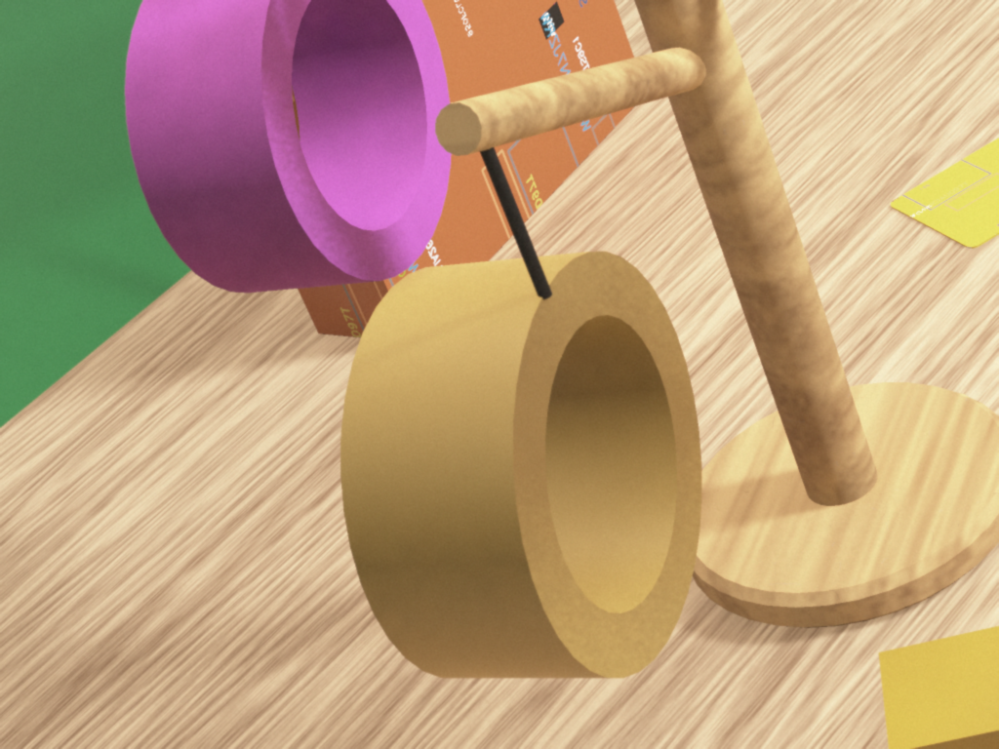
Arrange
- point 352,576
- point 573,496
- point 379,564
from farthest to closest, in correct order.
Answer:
point 352,576 > point 573,496 > point 379,564

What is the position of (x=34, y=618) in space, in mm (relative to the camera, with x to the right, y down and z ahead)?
(-169, 89, 862)

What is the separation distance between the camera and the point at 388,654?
77.1 cm

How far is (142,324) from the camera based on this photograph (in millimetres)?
1024

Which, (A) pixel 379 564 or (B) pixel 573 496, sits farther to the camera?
(B) pixel 573 496

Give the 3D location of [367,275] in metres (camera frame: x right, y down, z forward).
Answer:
(-0.040, -0.030, 0.711)

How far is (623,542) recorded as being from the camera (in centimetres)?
63.8

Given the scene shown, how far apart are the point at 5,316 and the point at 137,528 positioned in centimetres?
218.2

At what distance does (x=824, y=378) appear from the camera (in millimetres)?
707

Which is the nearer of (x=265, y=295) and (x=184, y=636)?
(x=184, y=636)

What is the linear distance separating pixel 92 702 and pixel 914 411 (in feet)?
0.96

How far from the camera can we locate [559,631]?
573 millimetres

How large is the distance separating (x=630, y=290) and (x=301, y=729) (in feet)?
0.70

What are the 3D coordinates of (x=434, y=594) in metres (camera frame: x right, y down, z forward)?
(-0.016, 0.053, 0.578)

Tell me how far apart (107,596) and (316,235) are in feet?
0.74

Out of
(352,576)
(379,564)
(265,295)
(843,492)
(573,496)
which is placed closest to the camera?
(379,564)

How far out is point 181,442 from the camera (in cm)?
92.9

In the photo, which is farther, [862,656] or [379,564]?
[862,656]

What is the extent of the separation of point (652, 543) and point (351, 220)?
0.17 m

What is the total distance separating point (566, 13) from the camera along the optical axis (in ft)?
3.24

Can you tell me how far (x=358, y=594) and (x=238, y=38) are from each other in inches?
8.49

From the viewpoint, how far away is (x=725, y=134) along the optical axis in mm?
661

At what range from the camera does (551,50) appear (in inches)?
38.68
